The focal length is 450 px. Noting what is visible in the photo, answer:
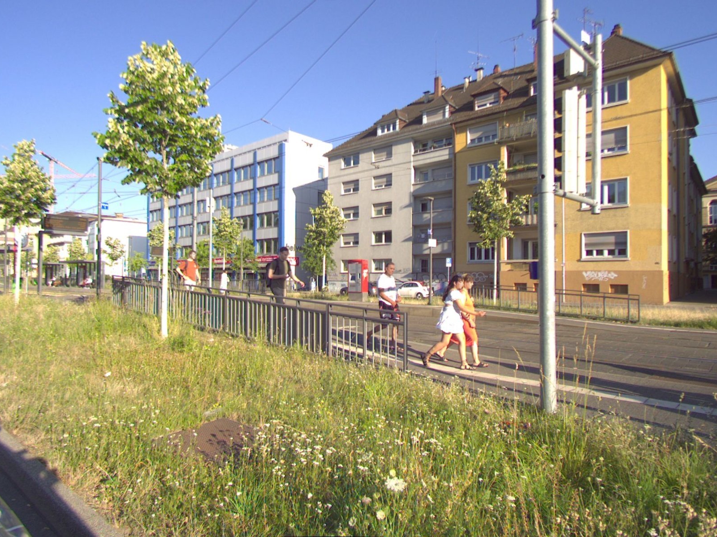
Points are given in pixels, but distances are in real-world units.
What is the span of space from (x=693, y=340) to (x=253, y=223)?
51.9m

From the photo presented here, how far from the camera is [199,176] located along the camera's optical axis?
7.98 meters

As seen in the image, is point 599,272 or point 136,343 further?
point 599,272

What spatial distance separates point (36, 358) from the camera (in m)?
6.92

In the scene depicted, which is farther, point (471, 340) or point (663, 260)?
point (663, 260)

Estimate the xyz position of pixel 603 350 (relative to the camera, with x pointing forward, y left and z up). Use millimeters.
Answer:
(9194, -4854, -1578)

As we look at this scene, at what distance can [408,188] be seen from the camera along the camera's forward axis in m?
42.9

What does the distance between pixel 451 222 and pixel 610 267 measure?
13.6 meters

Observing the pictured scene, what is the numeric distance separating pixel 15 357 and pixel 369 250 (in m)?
39.4

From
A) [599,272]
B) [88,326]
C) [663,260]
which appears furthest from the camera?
[599,272]

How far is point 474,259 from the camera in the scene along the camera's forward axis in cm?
3887

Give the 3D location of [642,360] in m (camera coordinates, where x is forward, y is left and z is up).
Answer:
(7.98, -4.85, -1.54)

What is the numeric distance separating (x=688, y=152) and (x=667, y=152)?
11.6m

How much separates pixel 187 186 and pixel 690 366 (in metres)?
9.24

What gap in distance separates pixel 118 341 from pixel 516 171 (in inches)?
1257

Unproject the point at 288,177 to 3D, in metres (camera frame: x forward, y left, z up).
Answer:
(55.20, 8.73, 10.97)

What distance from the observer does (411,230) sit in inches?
1683

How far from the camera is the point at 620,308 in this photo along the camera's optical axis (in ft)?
50.4

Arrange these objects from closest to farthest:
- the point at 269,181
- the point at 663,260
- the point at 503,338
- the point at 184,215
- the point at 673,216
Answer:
the point at 503,338 < the point at 663,260 < the point at 673,216 < the point at 269,181 < the point at 184,215

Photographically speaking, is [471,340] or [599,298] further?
[599,298]

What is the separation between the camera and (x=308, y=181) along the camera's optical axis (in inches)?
2278

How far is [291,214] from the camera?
55516 millimetres

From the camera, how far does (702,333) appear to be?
12521 millimetres
